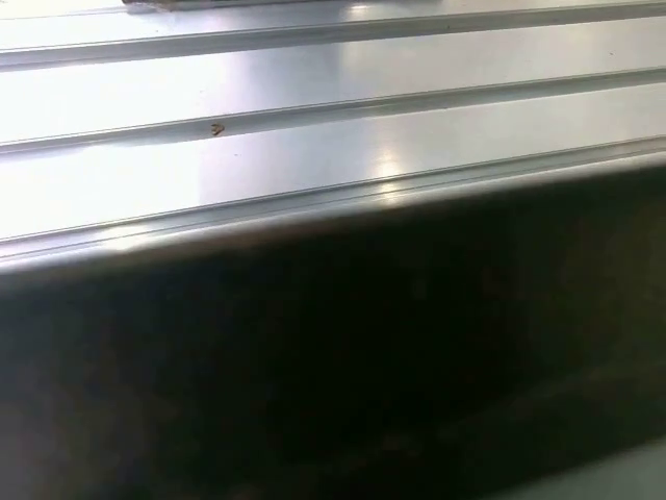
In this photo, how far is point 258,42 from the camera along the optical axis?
7.26 inches

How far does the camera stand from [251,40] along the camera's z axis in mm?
184

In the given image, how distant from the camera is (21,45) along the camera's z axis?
0.17 meters

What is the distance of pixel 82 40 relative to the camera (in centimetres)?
17.2

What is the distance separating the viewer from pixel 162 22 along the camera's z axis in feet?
0.58
